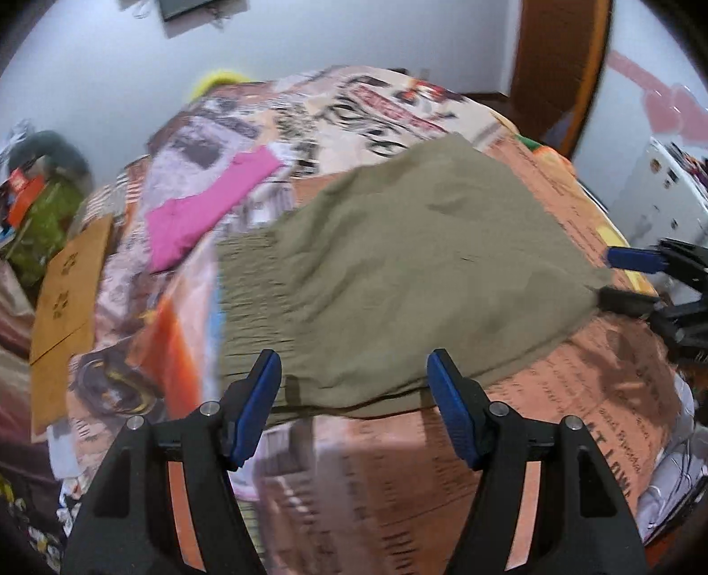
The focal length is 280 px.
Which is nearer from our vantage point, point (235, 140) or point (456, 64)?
point (235, 140)

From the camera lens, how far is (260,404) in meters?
0.082

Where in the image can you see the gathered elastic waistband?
[250, 291]

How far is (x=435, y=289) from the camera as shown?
0.182 m

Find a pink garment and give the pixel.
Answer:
(205,210)

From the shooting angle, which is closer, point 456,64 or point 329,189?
point 329,189

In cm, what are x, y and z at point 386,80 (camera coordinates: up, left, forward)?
(45.8, -7.1, 47.8)

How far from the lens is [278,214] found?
1.064ft

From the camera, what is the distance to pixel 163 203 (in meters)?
0.405

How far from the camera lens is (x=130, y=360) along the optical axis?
215 mm

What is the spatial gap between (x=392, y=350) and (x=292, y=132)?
1.618 feet

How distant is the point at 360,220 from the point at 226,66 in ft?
4.510

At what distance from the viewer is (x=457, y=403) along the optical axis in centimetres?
6.8

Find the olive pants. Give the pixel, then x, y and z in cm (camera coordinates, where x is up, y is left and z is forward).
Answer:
(411, 273), at (1.0, -4.1, 19.4)

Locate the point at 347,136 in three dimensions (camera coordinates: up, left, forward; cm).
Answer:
(23.8, 1.1, 38.7)

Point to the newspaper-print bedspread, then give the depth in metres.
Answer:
(565, 384), 0.138 metres

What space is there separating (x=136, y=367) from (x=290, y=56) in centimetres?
149.9

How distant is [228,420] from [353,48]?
66.93 inches

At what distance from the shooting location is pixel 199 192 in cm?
43.2

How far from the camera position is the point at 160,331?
23.7 cm

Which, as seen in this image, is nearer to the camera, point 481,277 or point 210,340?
point 481,277
